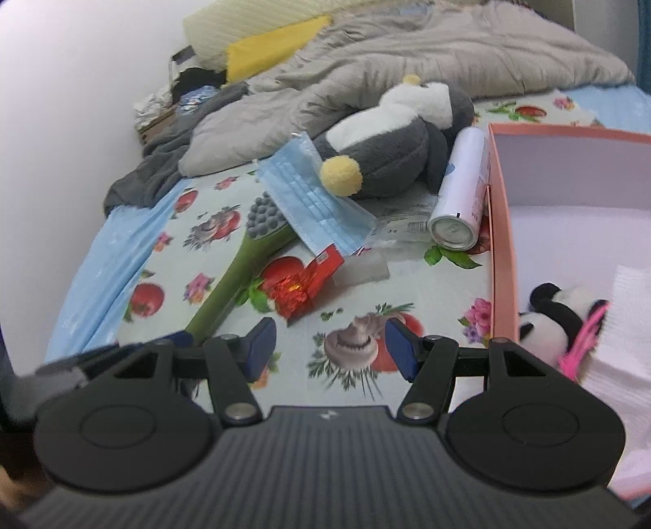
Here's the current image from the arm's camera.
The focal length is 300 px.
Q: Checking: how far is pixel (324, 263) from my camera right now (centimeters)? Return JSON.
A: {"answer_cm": 34.9}
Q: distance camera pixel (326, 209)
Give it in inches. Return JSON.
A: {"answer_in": 15.8}
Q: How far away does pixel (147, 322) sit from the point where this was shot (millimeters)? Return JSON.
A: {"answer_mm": 411}
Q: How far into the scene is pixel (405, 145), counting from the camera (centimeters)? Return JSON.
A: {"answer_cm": 34.0}
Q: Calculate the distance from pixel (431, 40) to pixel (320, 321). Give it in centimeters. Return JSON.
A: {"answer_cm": 69.9}
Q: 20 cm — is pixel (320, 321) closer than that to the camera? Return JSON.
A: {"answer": false}
